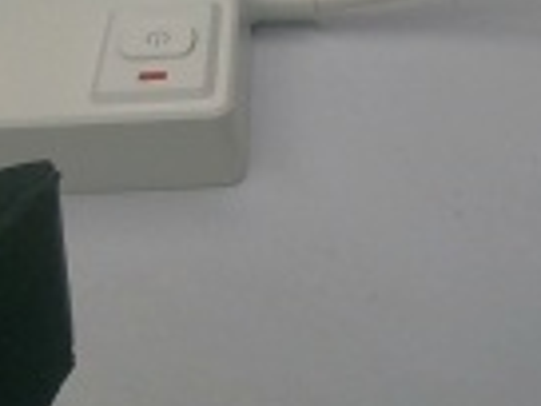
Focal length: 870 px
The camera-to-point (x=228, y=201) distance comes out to 21.4 centimetres.
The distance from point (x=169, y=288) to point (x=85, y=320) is 1.9 centimetres.
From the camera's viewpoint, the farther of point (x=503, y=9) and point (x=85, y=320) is point (x=503, y=9).
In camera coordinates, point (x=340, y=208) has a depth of 21.1 centimetres.
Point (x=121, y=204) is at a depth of 21.6 centimetres.
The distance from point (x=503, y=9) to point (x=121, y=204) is 13.0 centimetres.
